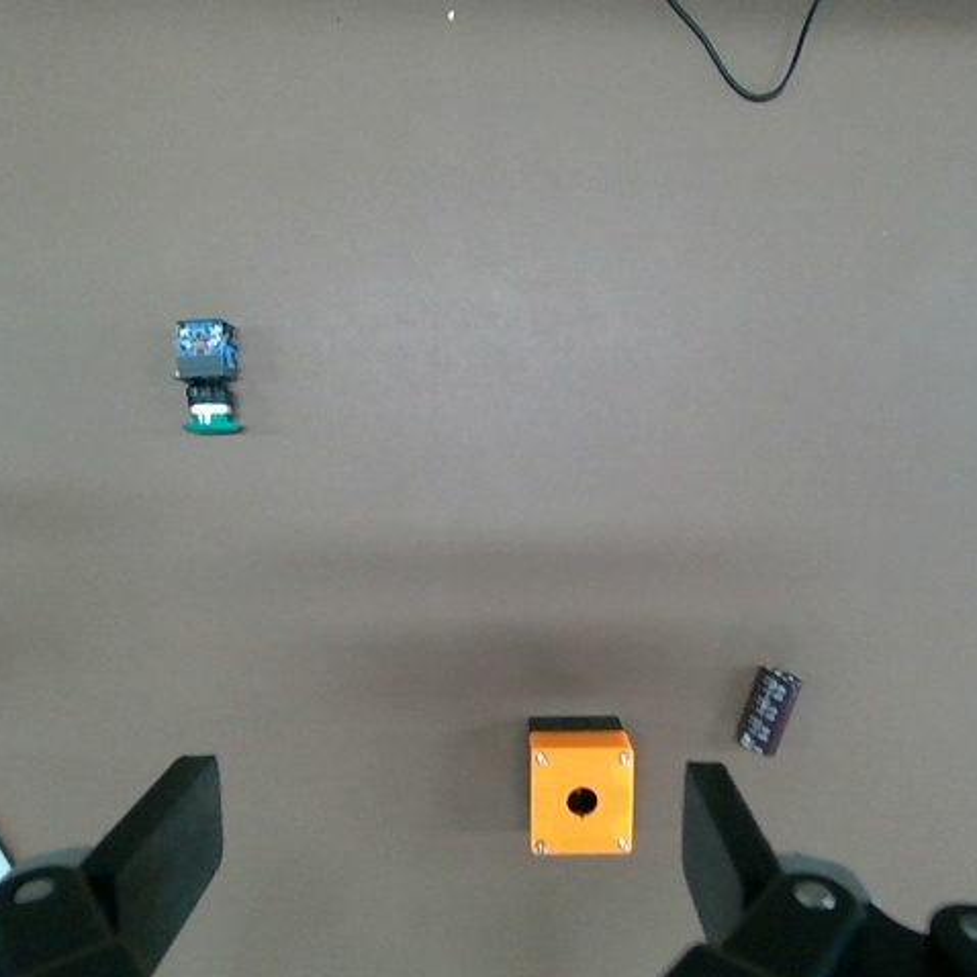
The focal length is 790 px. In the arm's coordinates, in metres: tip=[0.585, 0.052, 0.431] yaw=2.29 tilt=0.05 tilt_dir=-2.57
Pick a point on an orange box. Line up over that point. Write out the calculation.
Orange box: pixel (581, 755)
Spot straight below the gripper: (488, 536)
Error right in the image ≈ 0.064 m
Error up in the image ≈ -0.150 m
Image right, in the arm's axes = (cos(yaw), sin(yaw)) = (cos(2.29), sin(2.29)) = (-0.659, 0.752)
Image up, in the arm's axes = (-sin(yaw), cos(yaw)) = (-0.752, -0.659)
Move = error right * image right + error up * image up = 0.064 * (-0.659, 0.752) + (-0.150) * (-0.752, -0.659) = (0.071, 0.147) m
New position = tip + move = (0.585, 0.052) + (0.071, 0.147) = (0.656, 0.199) m
Distance to move = sqrt(0.071^2 + 0.147^2) = 0.163 m
Lined up to begin with (within 0.02 m)? 0.163 >= 0.02, so no
